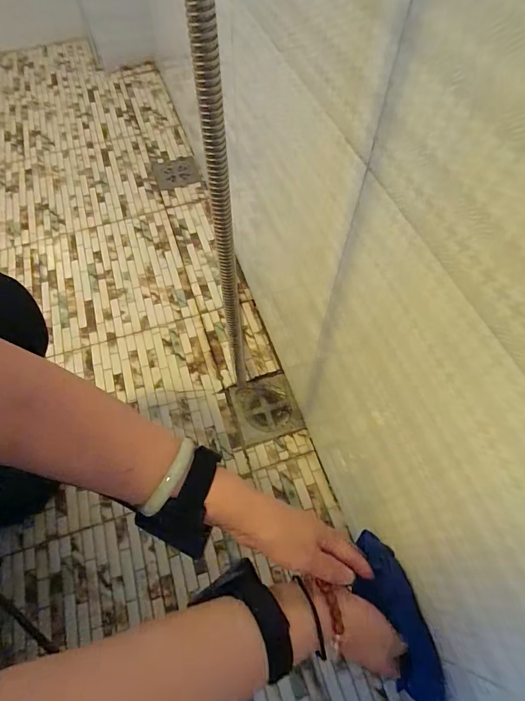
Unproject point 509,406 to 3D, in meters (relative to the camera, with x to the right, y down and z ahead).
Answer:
(0.119, 0.027, 0.202)

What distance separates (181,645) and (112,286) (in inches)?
24.48

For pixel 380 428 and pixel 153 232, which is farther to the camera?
pixel 153 232

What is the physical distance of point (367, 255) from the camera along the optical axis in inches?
11.45

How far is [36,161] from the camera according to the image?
89.9 centimetres

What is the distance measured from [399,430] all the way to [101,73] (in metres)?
1.28

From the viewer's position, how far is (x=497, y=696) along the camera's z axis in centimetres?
30.1

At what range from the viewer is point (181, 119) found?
3.474 ft

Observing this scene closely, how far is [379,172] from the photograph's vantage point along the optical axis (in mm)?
244

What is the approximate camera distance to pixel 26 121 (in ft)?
3.17

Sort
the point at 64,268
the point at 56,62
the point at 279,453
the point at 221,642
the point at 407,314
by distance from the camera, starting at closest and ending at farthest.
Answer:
1. the point at 407,314
2. the point at 221,642
3. the point at 279,453
4. the point at 64,268
5. the point at 56,62

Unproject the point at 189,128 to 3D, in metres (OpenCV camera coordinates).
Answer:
(-0.189, -0.571, 0.994)

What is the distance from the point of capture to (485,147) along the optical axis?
169mm

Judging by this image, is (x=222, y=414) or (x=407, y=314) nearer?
(x=407, y=314)

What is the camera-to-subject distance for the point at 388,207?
0.24 m

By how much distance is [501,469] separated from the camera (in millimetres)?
219

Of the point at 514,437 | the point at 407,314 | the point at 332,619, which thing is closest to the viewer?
the point at 514,437

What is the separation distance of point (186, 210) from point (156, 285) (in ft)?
0.72

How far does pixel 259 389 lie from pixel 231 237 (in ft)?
1.09

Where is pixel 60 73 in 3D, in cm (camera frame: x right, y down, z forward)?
(-58.7, -80.5, 109.4)

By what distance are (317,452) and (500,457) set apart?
0.41 metres

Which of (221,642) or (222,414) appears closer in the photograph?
(221,642)

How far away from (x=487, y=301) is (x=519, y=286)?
0.02 m
